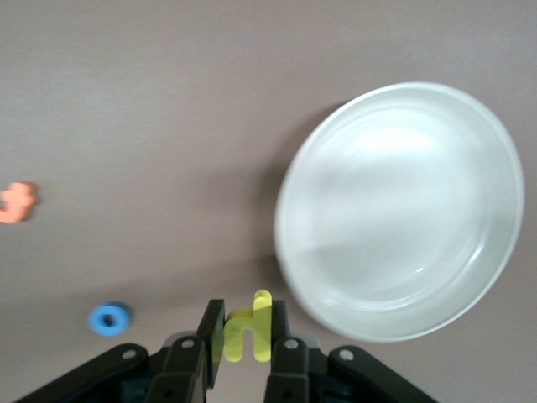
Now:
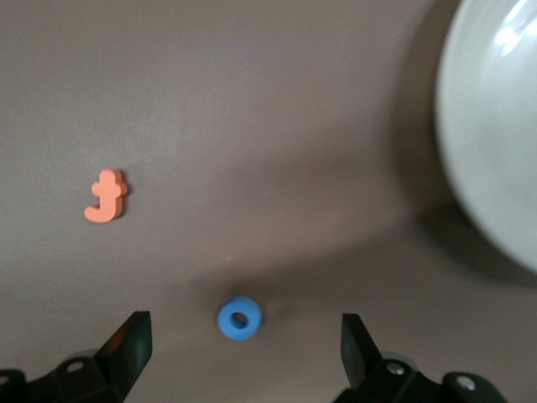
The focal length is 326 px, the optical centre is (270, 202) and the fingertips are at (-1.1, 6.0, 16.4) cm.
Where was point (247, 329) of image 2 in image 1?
[115, 327]
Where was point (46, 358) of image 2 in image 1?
out of view
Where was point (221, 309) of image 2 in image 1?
[93, 311]
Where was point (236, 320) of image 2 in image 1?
[106, 320]
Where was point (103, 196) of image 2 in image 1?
[11, 202]
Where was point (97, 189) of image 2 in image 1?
[7, 195]
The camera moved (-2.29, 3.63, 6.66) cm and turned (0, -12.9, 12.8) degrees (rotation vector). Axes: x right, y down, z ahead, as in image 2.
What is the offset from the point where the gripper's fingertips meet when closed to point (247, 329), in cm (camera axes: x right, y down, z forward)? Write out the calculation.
Match in image 1: (115, 327)
Lens distortion: small, but there's too little parallax to triangulate reliably
Depth by eye ≈ 19.4 cm
Right of the camera = (x − centre x) × depth / focal length = (247 − 270) × 19.4 / 326 = -1.4 cm
Down from the camera = (y − centre y) × depth / focal length = (329 − 202) × 19.4 / 326 = 7.6 cm
Offset = (right, down, depth) − fingertips = (-1.4, 7.6, 19.4) − (-1.1, 6.0, 16.4) = (-0.3, 1.6, 3.0) cm
Between the fingers? no
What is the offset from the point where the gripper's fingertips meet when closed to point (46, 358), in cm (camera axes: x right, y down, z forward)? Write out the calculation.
Match in image 1: out of view, so can't triangulate
Depth by eye ≈ 20.9 cm
Right of the camera ≈ -14.6 cm
Down from the camera ≈ 10.1 cm
Offset = (right, down, depth) − fingertips = (-14.6, 10.1, 20.9) − (-1.1, 6.0, 16.4) = (-13.5, 4.1, 4.5) cm
Between the fingers? no
